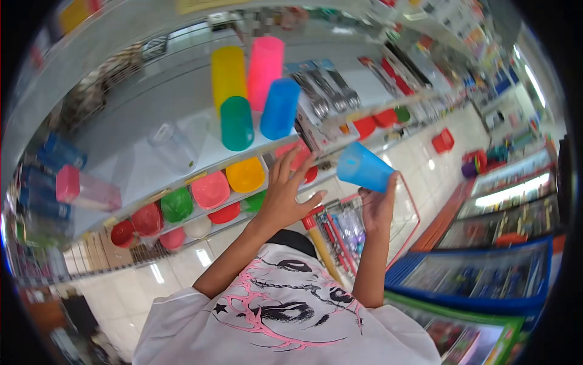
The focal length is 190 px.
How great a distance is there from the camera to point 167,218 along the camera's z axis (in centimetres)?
70.2

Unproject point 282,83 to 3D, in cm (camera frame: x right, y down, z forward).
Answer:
(-0.4, -17.6, 29.9)

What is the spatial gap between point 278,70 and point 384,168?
0.294 m

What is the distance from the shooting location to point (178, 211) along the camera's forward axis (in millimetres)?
756

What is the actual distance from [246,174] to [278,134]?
0.458 metres

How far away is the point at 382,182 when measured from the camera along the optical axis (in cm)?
33.4

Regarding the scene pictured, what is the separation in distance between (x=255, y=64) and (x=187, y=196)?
24.88 inches

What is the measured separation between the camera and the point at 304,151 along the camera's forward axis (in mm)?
886

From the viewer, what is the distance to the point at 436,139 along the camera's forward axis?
1873mm

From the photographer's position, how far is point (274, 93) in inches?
12.25

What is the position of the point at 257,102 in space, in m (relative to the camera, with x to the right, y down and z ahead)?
(-0.065, -0.190, 0.412)

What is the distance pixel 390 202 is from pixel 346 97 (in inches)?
12.96

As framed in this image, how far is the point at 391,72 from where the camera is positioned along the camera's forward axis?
0.579 meters

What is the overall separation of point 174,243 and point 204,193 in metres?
0.725

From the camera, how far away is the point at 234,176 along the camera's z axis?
0.803 m

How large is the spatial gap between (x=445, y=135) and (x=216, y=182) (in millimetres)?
2955

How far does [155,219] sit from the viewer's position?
2.225ft

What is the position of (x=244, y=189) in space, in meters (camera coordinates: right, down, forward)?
(-0.176, 0.029, 0.804)
